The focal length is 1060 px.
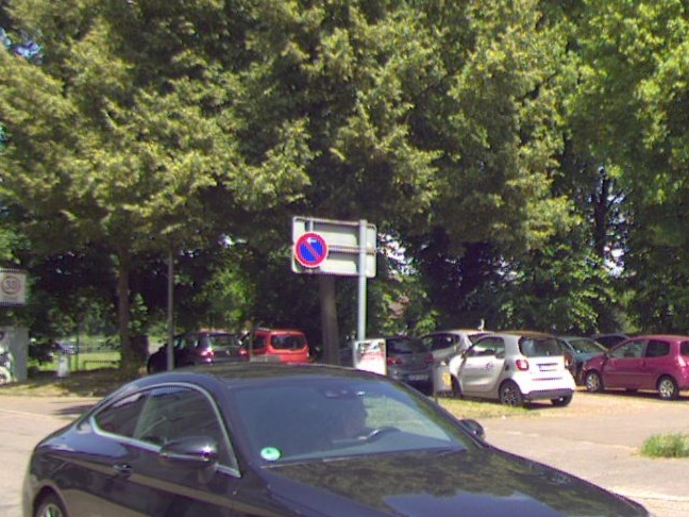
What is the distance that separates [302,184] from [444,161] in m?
3.67

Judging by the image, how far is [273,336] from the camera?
34842 millimetres

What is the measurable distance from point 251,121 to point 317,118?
1.23 meters

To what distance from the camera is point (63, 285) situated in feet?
125

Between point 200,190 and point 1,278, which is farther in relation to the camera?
point 1,278

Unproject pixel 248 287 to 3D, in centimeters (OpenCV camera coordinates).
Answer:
(-388, 120, 4466)

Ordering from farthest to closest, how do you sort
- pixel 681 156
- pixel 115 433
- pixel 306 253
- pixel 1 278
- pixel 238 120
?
pixel 1 278, pixel 681 156, pixel 238 120, pixel 306 253, pixel 115 433

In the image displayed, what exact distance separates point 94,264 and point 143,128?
16497mm

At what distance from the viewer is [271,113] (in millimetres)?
20387

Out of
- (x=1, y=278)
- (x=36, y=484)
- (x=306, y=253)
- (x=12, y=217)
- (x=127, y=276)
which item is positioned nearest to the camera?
(x=36, y=484)

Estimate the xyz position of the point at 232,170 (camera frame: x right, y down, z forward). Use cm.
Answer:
(-198, -151, 1980)

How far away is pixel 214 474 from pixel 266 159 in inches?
598

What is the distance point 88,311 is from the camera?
43.1 metres

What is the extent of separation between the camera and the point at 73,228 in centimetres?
3520

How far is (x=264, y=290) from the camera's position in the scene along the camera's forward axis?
40.8 m

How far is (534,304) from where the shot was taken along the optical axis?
133 ft

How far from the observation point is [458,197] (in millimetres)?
22598

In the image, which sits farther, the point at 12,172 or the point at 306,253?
the point at 12,172

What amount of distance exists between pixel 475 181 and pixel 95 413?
17.9 m

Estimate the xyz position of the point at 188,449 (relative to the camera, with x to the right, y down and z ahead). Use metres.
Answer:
(-0.71, 0.85, 4.96)

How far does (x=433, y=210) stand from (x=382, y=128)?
3.10 metres

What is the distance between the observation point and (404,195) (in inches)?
848

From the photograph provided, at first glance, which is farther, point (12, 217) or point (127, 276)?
point (127, 276)
